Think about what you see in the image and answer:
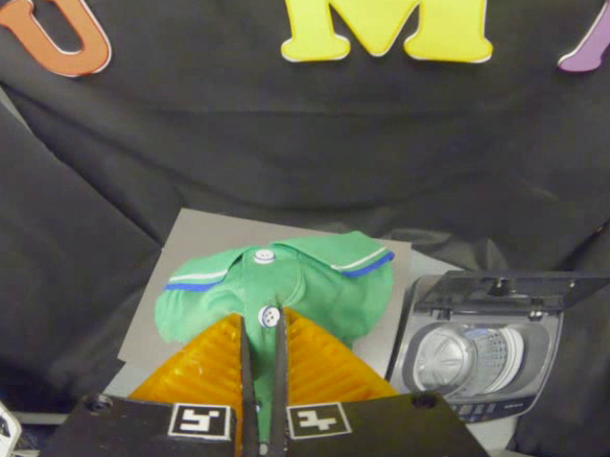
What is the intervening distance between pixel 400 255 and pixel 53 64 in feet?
2.883

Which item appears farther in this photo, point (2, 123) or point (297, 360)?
point (2, 123)

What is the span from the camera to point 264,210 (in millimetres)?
1225

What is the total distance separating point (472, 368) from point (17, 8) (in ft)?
4.528

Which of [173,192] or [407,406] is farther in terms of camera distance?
[173,192]

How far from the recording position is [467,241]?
1248 millimetres

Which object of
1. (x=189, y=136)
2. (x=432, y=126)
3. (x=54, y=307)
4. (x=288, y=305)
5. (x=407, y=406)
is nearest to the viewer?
(x=407, y=406)

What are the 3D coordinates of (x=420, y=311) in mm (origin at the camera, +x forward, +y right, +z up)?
(672, 248, -209)

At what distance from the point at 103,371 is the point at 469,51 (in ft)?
6.306

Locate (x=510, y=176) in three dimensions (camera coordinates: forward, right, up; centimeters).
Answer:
(84.0, 60.6, 14.5)

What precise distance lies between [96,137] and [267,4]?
74.7 cm

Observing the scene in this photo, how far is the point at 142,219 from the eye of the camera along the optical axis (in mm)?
1280

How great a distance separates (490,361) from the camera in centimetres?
62.3

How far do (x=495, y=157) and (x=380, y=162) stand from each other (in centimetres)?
31.8

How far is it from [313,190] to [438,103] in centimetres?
53.3

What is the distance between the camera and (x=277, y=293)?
15.1 cm

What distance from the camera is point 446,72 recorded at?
0.507 meters

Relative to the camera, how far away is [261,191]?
3.559ft

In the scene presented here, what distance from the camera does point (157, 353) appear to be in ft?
1.393

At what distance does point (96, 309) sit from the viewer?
4.001ft

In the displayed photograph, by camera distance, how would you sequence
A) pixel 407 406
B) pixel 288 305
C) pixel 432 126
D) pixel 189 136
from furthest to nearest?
pixel 189 136
pixel 432 126
pixel 288 305
pixel 407 406

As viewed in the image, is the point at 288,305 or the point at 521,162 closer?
the point at 288,305

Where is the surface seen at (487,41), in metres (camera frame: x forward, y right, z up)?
(0.409, 0.318, 0.333)
